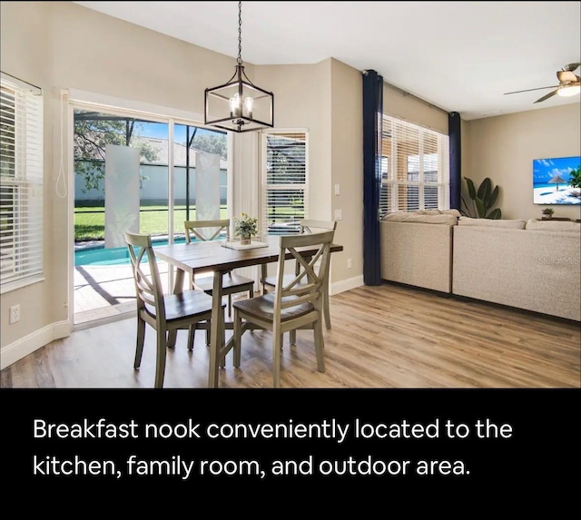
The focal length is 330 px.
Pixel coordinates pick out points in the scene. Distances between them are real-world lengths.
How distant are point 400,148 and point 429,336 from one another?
3056mm

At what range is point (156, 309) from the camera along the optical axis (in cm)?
164

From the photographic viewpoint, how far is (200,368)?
6.08 ft

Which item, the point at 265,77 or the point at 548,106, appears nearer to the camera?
the point at 548,106

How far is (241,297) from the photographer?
3.20 m

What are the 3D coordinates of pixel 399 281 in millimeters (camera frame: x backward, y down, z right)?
(-3711, 243, 1219)

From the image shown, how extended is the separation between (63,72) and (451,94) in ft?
9.68

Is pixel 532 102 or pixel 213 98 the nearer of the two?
pixel 532 102

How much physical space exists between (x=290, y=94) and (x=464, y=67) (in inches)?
82.6

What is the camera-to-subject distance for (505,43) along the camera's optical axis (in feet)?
3.59

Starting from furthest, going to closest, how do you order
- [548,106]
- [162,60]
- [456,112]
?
[456,112] > [162,60] > [548,106]

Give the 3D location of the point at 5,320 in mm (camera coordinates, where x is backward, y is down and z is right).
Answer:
(-1021, 186, -872)

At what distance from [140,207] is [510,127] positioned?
9.04ft

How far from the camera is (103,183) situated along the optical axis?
250 cm

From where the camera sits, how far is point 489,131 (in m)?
2.30

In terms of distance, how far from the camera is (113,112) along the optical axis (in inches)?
102

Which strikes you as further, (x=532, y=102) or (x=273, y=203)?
(x=273, y=203)

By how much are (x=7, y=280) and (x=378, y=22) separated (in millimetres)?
1588

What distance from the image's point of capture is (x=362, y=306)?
303 cm

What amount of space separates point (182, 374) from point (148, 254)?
0.67 metres

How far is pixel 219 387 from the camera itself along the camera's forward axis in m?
1.61

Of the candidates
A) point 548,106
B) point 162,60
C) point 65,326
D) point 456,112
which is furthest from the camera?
point 456,112

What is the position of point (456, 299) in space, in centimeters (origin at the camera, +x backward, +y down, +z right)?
(-316, 37, 157)
